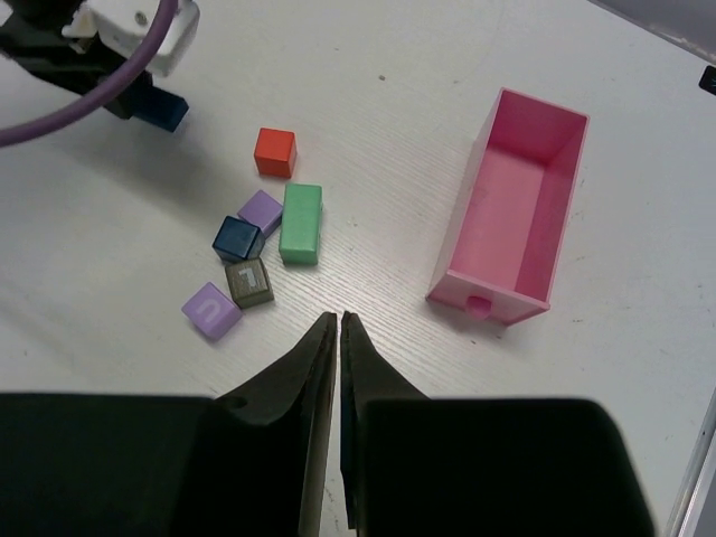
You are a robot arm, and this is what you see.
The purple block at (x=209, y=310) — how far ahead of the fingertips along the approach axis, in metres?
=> 0.103 metres along the approach axis.
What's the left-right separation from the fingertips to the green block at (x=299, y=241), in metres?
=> Best guess: 0.041 metres left.
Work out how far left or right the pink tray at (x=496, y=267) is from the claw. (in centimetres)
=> Best guess: 12.4 centimetres right.
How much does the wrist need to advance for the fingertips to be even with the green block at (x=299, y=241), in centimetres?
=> 15.6 centimetres or so.
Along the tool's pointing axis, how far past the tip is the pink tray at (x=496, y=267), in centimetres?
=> The pink tray at (x=496, y=267): 16.2 centimetres.
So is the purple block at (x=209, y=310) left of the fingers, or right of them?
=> Easy: left.
